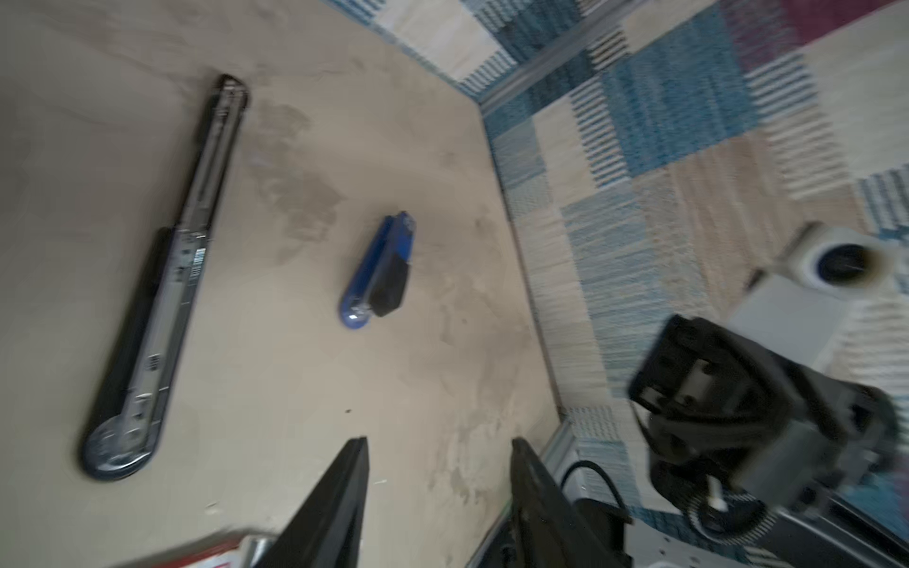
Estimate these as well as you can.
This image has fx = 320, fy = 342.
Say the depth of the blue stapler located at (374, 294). about 31.0 centimeters
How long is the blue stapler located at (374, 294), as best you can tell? about 14.0 centimeters
